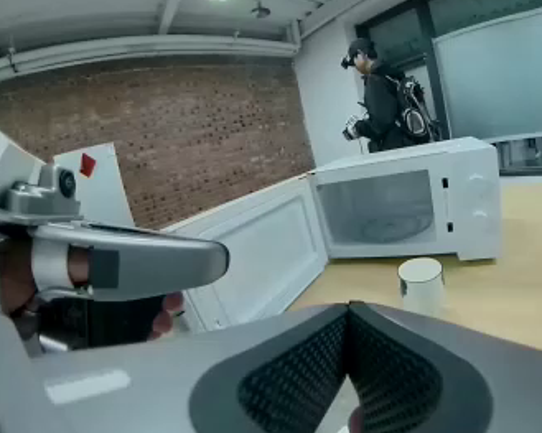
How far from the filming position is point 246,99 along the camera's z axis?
282.7 centimetres

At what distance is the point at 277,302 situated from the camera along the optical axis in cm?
50.9

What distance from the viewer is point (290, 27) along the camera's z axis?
2514 millimetres

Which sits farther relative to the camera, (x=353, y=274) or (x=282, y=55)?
(x=282, y=55)

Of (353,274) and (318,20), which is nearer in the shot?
(353,274)

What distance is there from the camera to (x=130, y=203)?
2578mm

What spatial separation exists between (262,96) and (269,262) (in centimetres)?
283.4

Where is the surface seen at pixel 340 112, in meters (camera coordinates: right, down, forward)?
(0.729, -1.166, 2.558)

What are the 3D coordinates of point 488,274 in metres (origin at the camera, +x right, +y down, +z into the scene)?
(0.424, 0.132, 0.372)

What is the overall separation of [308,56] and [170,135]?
5.926ft

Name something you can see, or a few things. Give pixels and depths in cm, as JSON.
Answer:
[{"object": "cup", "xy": [420, 280], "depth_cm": 32.7}]

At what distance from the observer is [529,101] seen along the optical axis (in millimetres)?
1106

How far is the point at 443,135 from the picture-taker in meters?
1.846

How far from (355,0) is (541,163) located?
2374mm

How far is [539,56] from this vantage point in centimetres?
90.6

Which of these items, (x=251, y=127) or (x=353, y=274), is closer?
(x=353, y=274)

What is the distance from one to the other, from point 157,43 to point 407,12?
2.442m

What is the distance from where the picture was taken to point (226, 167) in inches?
115.07
